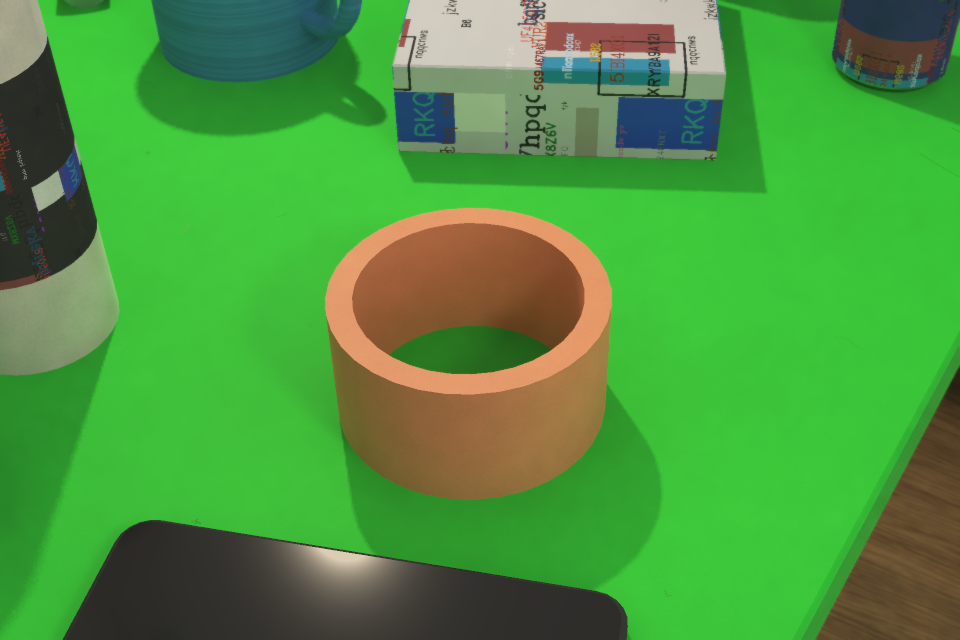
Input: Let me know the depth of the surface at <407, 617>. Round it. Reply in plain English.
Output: The distance between the lens and the surface at <407, 617> is 15 in.
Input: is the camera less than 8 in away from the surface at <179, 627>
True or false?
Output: false
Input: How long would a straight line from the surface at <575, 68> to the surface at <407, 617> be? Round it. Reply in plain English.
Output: Between the surface at <575, 68> and the surface at <407, 617>, the distance is 10 in.
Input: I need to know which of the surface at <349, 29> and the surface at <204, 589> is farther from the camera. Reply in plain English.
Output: Of the two, the surface at <349, 29> and the surface at <204, 589>, the farther is the surface at <349, 29>.
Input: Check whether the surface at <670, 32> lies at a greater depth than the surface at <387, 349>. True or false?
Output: true
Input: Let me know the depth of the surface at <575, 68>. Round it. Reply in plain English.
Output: The camera sees the surface at <575, 68> at a depth of 21 in.
